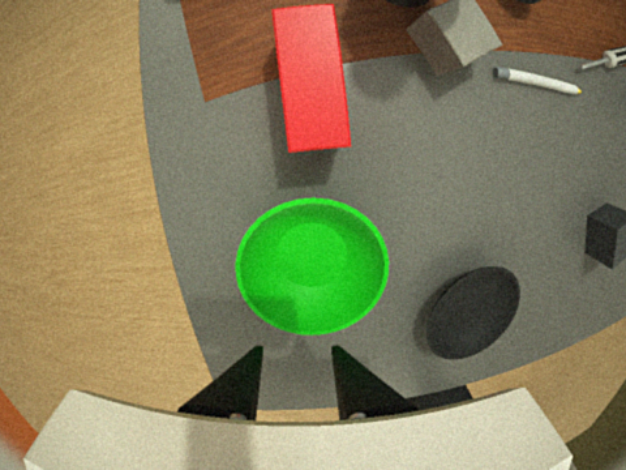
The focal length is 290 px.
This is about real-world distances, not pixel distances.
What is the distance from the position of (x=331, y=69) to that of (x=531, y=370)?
2.35 meters

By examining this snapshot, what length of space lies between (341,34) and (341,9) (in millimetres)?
19

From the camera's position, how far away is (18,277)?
1121mm

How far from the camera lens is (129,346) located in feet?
4.19

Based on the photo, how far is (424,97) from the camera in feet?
0.56

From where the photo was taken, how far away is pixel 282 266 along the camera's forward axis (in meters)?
0.20

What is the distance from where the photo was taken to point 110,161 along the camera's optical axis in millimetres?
940

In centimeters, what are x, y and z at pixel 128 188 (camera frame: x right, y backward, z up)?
(-75.2, -98.6, 19.1)

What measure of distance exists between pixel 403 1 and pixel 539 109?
141mm

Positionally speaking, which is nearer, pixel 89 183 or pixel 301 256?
pixel 301 256

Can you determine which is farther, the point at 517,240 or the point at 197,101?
the point at 517,240

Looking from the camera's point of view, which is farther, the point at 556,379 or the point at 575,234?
the point at 556,379

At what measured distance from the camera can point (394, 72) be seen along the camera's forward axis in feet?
0.54

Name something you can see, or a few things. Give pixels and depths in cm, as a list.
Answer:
- pen (535, 80): 15.4 cm
- block (312, 77): 12.2 cm
- cube (609, 235): 17.4 cm
- bowl (312, 266): 20.6 cm

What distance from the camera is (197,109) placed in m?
0.17

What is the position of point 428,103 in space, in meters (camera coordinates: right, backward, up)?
(0.080, -0.171, 0.090)

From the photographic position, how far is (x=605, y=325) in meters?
0.27

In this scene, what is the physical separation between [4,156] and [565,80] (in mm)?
2080
